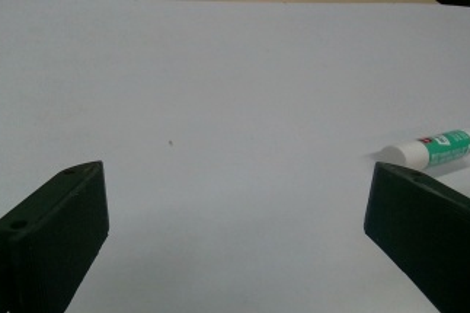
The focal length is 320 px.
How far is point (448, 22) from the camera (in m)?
0.491
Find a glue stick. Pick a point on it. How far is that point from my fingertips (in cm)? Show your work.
Where the fingertips would meet: at (244, 180), depth ~ 11.2 cm
Glue stick: at (431, 150), depth ~ 24.6 cm
Forward = object depth - fingertip depth = 24.6 - 11.2 = 13.4 cm
Right of the fingertips ~ 15.9 cm
Down from the fingertips ~ -2.1 cm
Straight-line distance = sqrt(forward**2 + right**2 + down**2) = sqrt(13.4**2 + 15.9**2 + (-2.1)**2) = 20.9 cm
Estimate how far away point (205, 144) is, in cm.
24.0
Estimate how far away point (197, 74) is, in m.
0.292
